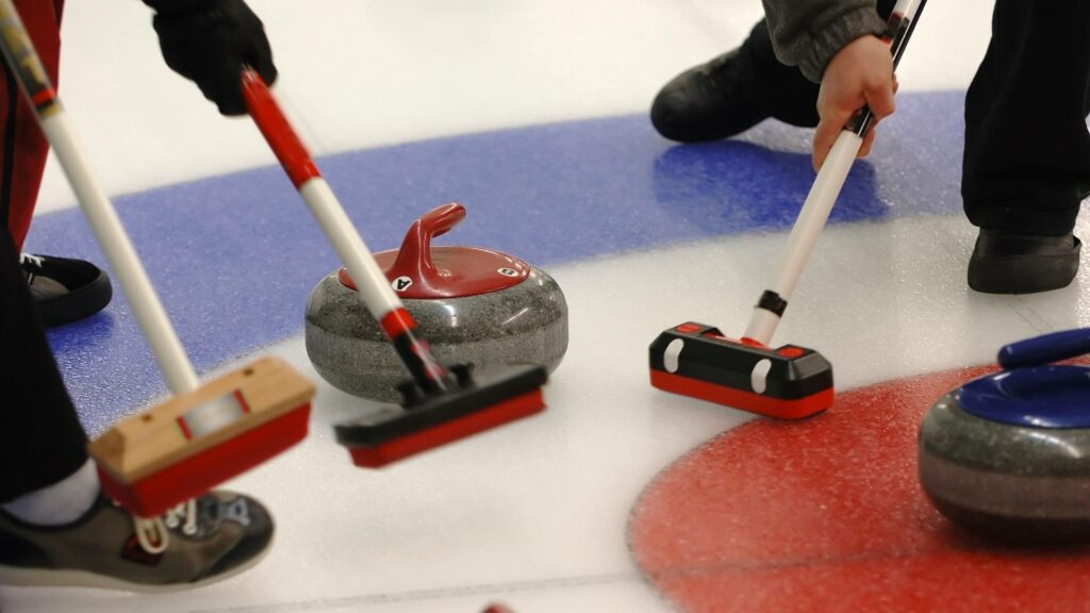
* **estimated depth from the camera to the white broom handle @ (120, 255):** 193 centimeters.
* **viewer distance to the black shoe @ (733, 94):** 349 centimeters.
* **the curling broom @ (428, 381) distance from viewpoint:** 197 centimeters.
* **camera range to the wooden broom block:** 182 centimeters.
